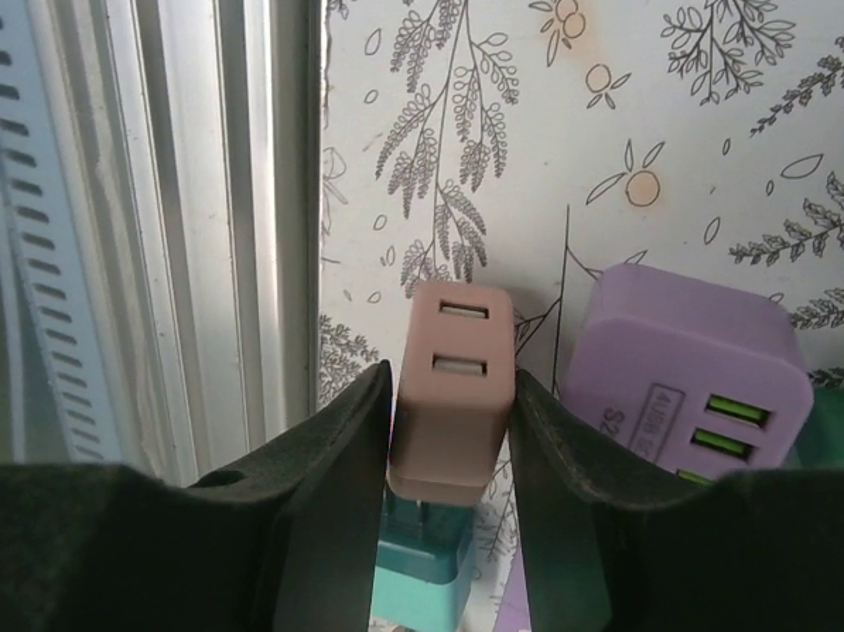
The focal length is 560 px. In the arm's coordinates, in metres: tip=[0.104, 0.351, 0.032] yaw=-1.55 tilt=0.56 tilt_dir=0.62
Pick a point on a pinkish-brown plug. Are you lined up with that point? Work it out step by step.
Pinkish-brown plug: pixel (453, 381)
Going straight down, the gripper lands at: (448, 378)
Offset right in the picture ≈ 0.009 m
Offset up in the picture ≈ 0.013 m
Picture right, in the arm's axes = (cos(yaw), sin(yaw)) = (cos(-1.55), sin(-1.55)) = (0.021, -1.000)
Picture up, in the arm's axes = (-sin(yaw), cos(yaw)) = (1.000, 0.021)
Move = offset right * picture right + offset up * picture up = 0.009 * (0.021, -1.000) + 0.013 * (1.000, 0.021) = (0.013, -0.009) m
New position = tip + move = (0.104, 0.351) + (0.013, -0.009) = (0.117, 0.342) m
Length of the move = sqrt(0.013^2 + (-0.009)^2) = 0.016 m
Lined up (within 0.02 m)? 0.016 < 0.02, so yes
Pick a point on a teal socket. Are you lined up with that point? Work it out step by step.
Teal socket: pixel (417, 586)
Going straight down, the gripper lands at: (448, 378)
Offset right in the picture ≈ -0.011 m
Offset up in the picture ≈ -0.080 m
Picture right, in the arm's axes = (cos(yaw), sin(yaw)) = (cos(-1.55), sin(-1.55)) = (0.021, -1.000)
Picture up, in the arm's axes = (-sin(yaw), cos(yaw)) = (1.000, 0.021)
Move = offset right * picture right + offset up * picture up = -0.011 * (0.021, -1.000) + (-0.080) * (1.000, 0.021) = (-0.080, 0.009) m
New position = tip + move = (0.104, 0.351) + (-0.080, 0.009) = (0.024, 0.360) m
Length of the move = sqrt((-0.080)^2 + 0.009^2) = 0.081 m
Lined up (within 0.02 m)? 0.081 >= 0.02, so no
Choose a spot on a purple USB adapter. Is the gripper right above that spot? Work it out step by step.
Purple USB adapter: pixel (693, 381)
Going straight down, the gripper lands at: (448, 378)
Offset right in the picture ≈ 0.058 m
Offset up in the picture ≈ 0.017 m
Picture right, in the arm's axes = (cos(yaw), sin(yaw)) = (cos(-1.55), sin(-1.55)) = (0.021, -1.000)
Picture up, in the arm's axes = (-sin(yaw), cos(yaw)) = (1.000, 0.021)
Move = offset right * picture right + offset up * picture up = 0.058 * (0.021, -1.000) + 0.017 * (1.000, 0.021) = (0.018, -0.058) m
New position = tip + move = (0.104, 0.351) + (0.018, -0.058) = (0.122, 0.293) m
Length of the move = sqrt(0.018^2 + (-0.058)^2) = 0.061 m
Lined up (within 0.02 m)? 0.061 >= 0.02, so no
